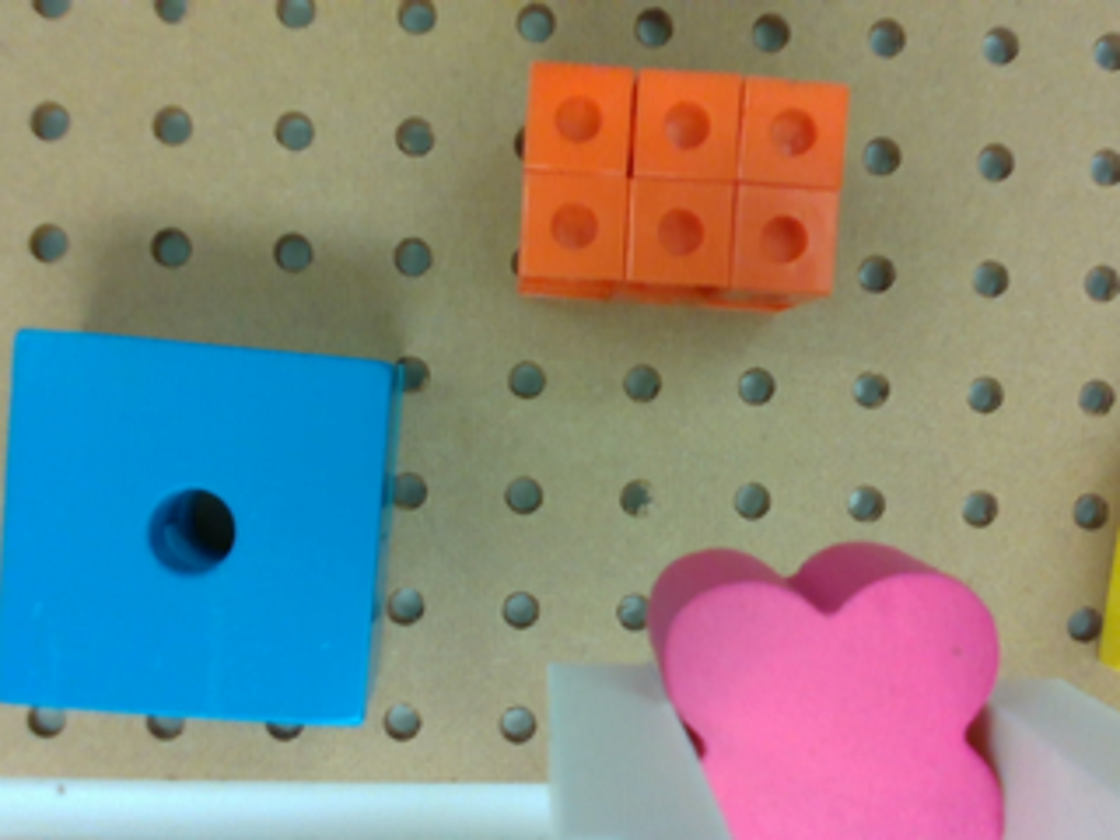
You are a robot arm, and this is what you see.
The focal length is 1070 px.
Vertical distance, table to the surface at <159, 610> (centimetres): 3
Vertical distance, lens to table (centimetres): 23
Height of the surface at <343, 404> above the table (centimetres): 3
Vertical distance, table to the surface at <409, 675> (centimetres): 0
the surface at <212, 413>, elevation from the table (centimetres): 3
